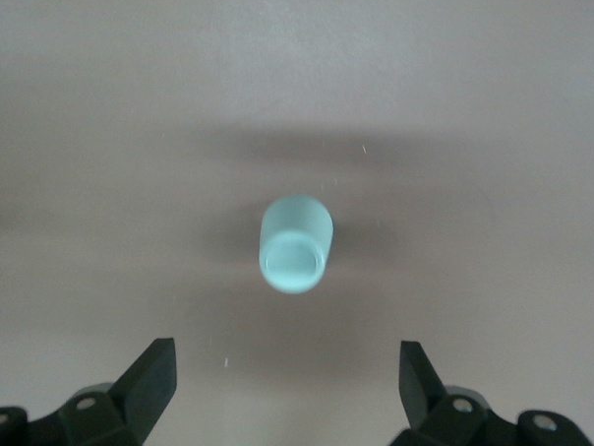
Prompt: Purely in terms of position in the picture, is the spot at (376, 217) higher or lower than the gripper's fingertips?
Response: Higher.

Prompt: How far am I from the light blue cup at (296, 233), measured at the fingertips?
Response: About 158 millimeters.

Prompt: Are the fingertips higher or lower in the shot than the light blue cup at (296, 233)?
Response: Lower.

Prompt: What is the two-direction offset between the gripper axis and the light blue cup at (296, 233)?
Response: 5 millimeters to the left / 23 millimeters up.

